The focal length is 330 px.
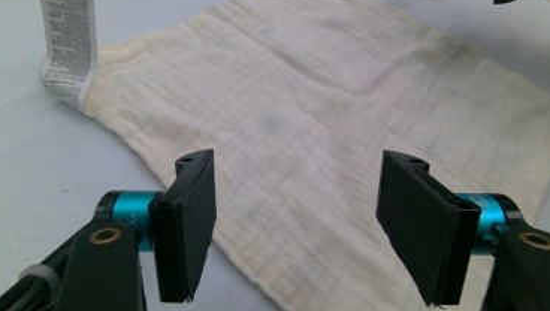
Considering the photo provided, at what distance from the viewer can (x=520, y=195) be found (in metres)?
0.22

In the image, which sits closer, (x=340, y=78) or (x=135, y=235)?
(x=135, y=235)

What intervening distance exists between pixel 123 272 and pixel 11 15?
0.28 meters

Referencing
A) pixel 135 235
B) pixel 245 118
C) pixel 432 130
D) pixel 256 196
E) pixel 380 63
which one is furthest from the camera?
pixel 380 63

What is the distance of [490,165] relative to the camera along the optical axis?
229 mm

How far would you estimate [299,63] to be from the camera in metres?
0.26

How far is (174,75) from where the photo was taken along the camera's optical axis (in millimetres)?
227

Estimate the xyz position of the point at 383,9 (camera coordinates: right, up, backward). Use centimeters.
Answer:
(11.1, 15.0, -33.7)

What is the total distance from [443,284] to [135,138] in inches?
6.75

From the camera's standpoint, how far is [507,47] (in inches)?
13.14

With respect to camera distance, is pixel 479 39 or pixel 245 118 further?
pixel 479 39

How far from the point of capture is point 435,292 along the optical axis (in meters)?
0.07

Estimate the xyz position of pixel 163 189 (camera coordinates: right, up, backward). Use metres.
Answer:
(-0.060, -0.018, -0.173)

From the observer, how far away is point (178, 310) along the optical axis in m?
0.14

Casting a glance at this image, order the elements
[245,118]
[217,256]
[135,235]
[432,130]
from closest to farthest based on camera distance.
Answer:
1. [135,235]
2. [217,256]
3. [245,118]
4. [432,130]

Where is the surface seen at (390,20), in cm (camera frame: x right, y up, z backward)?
(11.5, 13.5, -32.7)

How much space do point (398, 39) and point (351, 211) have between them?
199 millimetres

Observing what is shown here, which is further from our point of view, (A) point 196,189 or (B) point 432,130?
(B) point 432,130

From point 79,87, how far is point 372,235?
0.623ft

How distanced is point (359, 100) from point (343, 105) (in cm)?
1.5

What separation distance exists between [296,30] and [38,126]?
209mm

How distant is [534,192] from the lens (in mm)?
221

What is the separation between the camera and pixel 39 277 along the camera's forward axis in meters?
0.06
